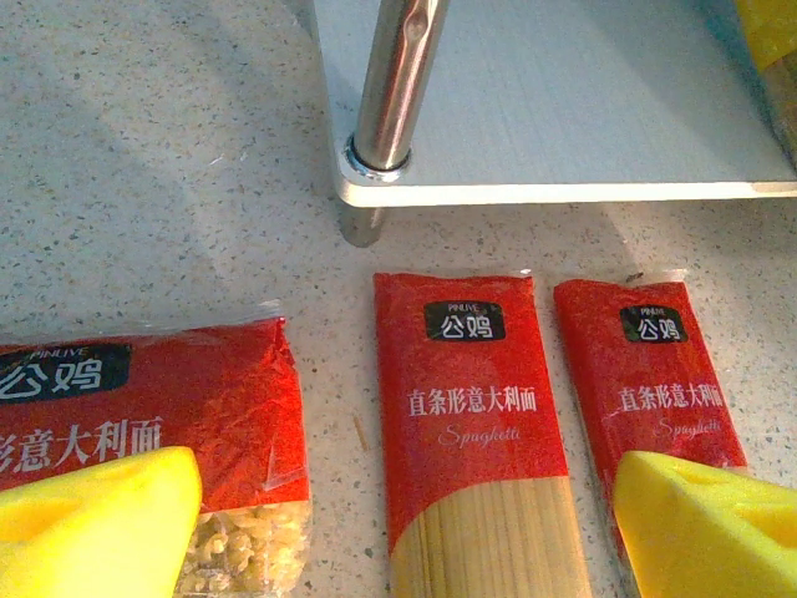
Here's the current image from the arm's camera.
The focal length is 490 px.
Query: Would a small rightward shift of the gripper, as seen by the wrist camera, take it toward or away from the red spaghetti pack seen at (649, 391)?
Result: Toward.
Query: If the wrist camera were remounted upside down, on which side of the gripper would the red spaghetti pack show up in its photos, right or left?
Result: Left.
